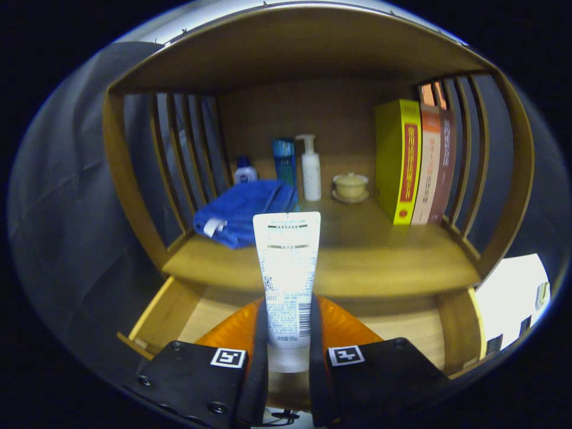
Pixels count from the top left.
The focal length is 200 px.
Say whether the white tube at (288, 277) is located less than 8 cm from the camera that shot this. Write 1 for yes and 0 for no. 0
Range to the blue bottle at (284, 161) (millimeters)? 437 mm
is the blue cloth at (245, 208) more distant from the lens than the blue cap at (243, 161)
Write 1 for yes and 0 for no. 0
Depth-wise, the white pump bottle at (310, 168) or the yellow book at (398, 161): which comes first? the yellow book
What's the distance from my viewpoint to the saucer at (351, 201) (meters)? 0.444 m
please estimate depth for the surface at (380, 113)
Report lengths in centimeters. 33.9 cm
